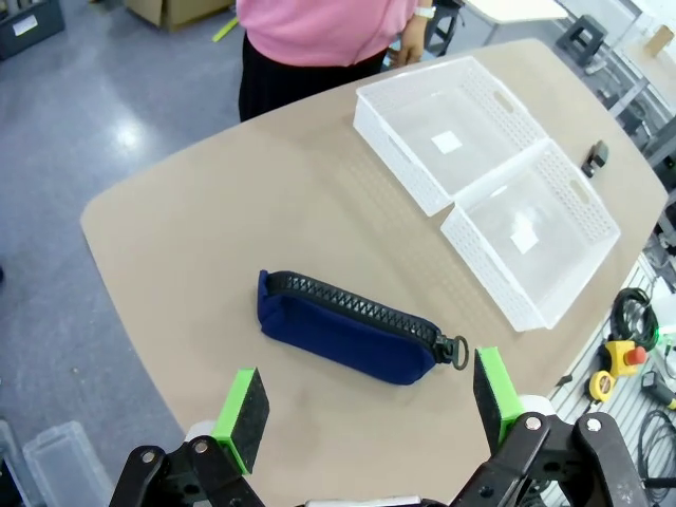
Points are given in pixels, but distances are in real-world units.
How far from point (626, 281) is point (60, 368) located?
1.82 m

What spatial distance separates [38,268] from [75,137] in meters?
0.66

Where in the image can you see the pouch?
(354, 327)

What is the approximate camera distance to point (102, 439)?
3.457 feet

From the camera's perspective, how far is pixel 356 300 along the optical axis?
37.7cm

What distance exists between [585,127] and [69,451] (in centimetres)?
186.6

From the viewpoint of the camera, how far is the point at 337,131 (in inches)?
22.61

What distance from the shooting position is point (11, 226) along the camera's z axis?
1.23 metres

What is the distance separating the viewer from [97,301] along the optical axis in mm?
1228

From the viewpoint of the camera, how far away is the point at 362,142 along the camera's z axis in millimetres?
577

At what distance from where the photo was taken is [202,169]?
50.3 cm

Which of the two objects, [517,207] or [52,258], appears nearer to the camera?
[517,207]

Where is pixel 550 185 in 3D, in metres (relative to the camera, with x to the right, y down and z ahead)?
(0.390, -0.138, 0.626)

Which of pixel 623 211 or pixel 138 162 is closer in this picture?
pixel 623 211

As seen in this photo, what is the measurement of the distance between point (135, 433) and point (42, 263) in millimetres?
775

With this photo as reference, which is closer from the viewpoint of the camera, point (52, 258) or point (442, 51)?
point (52, 258)

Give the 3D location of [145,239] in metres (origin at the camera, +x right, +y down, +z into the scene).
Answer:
(-0.250, -0.027, 0.450)

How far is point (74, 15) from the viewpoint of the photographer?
1.76 m
